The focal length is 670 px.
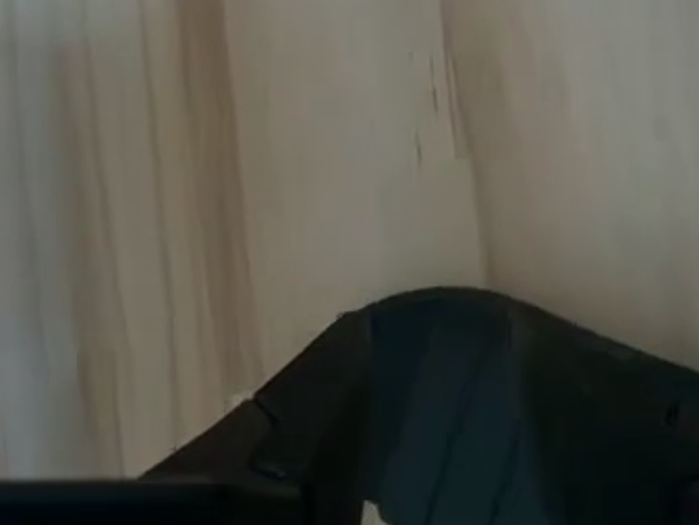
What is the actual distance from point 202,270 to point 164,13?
136 mm

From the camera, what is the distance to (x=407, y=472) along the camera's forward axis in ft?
0.787

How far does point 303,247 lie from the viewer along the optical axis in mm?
314

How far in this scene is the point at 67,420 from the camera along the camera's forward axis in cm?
37.5

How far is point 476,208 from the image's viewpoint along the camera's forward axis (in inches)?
11.03

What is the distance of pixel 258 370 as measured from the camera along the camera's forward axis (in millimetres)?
324

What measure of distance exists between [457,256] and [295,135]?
97mm

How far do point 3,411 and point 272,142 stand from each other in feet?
0.747

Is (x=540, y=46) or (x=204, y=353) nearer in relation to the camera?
(x=540, y=46)

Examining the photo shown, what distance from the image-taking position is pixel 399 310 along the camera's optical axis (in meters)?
0.275

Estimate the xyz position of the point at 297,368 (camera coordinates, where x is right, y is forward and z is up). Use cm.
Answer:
(-0.6, 8.5, -1.3)

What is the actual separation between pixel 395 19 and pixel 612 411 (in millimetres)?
256

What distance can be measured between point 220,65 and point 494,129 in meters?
0.144

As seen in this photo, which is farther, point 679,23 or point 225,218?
point 225,218

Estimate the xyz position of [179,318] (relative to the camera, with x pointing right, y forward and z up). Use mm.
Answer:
(-85, 344, -28)

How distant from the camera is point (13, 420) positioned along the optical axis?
0.392 meters

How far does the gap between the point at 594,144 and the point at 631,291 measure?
0.195 feet

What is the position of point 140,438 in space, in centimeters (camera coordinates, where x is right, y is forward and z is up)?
(-10.7, 35.4, -9.0)

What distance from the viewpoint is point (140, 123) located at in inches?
13.96

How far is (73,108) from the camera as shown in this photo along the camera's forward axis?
1.228 feet

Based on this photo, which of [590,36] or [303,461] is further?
[590,36]

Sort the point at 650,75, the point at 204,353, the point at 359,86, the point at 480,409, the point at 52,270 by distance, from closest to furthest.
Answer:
the point at 480,409
the point at 650,75
the point at 359,86
the point at 204,353
the point at 52,270

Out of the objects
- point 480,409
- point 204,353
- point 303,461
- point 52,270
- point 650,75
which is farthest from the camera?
point 52,270
